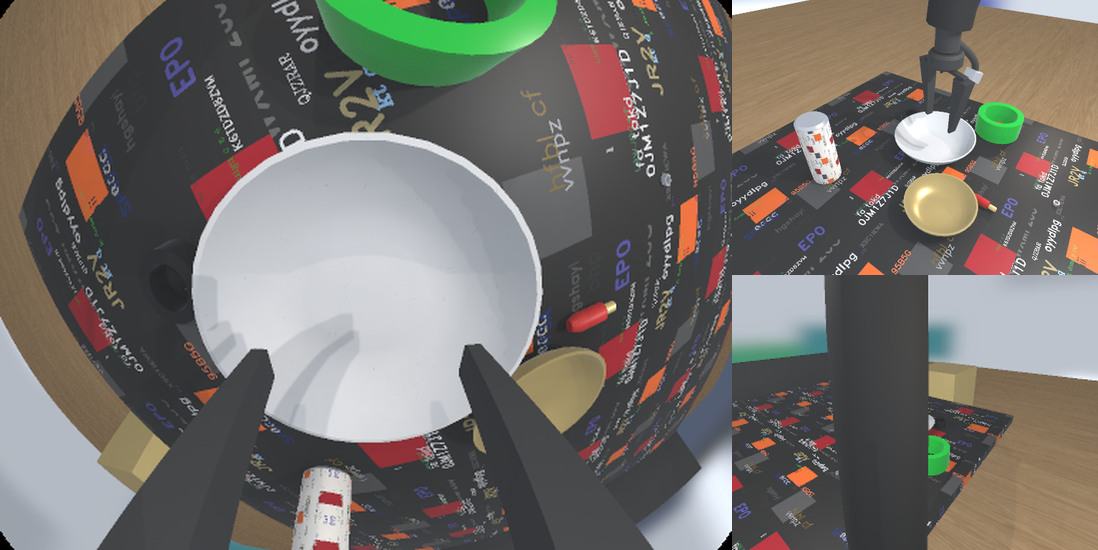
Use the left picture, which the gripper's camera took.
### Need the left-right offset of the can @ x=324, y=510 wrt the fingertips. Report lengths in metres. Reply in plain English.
Relative to the jaws, the side-to-side position of the can @ x=324, y=510 is 0.039 metres to the left.

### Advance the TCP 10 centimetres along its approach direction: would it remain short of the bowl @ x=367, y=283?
no

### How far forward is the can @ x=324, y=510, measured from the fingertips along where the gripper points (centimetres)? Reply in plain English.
Projected onto the approach axis, the distance from the fingertips to the can @ x=324, y=510 comes to 1.1 centimetres.

